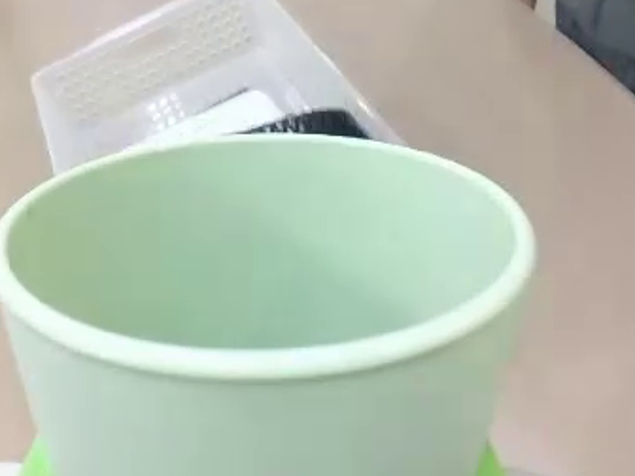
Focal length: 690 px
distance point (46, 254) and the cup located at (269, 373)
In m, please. 0.052
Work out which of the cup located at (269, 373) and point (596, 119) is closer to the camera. cup located at (269, 373)
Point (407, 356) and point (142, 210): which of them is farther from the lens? point (142, 210)
